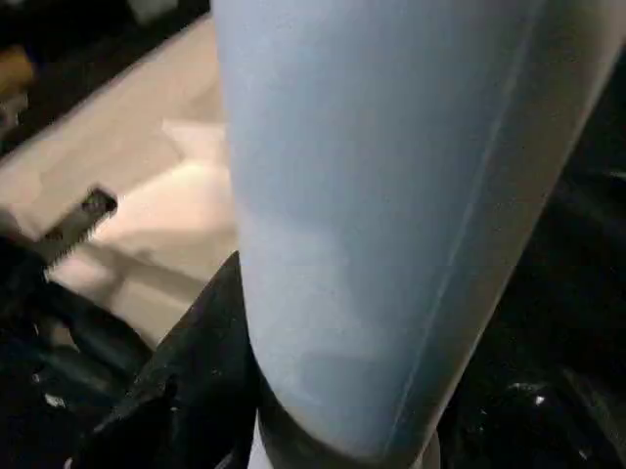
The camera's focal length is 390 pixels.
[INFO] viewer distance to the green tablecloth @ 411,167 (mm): Green tablecloth not found.
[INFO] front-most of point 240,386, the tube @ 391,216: tube @ 391,216
